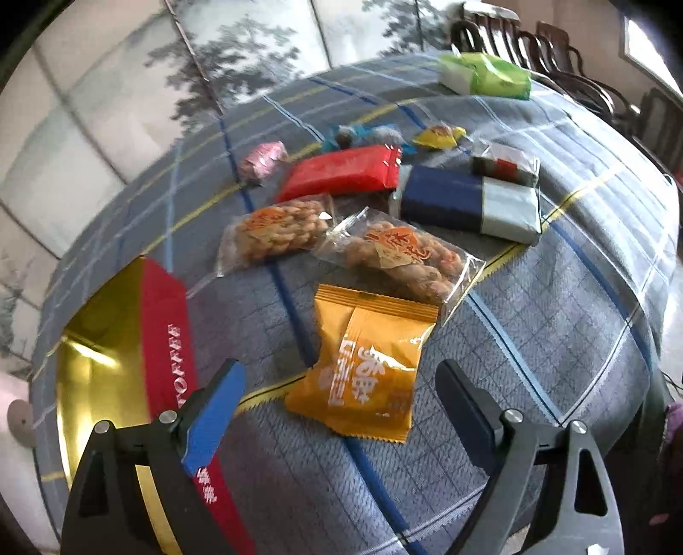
Question: Tell me if the orange snack packet at <367, 363> is farther away than the point at <338, 197>.
Answer: No

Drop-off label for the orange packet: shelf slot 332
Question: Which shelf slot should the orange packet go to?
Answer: It should go to shelf slot 332.

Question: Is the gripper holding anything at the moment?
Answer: No, its jaws are apart and nothing is held between them.

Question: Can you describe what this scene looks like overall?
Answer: A table with a blue-grey checked cloth holds an assortment of wrapped snacks, including an orange packet, two clear packs of what look like nuts, and red and blue packets. A red and gold toffee box sits on the left, and a green and white pack lies near the far edge. Dark wooden chairs and a wall or screen painted with trees are in the background.

Question: What's the 3D distance the worktop at <555, 342> to the point at <545, 257>?
Answer: About 6.3 centimetres apart.

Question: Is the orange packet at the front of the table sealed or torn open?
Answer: It looks sealed.

Question: Camera-wise, the open red toffee box at <167, 333> or the red packet at <342, 171>, which is closer?
Answer: The open red toffee box is closest.

Question: depth from camera for the worktop at <555, 342>
Answer: Close to 11.8 centimetres.

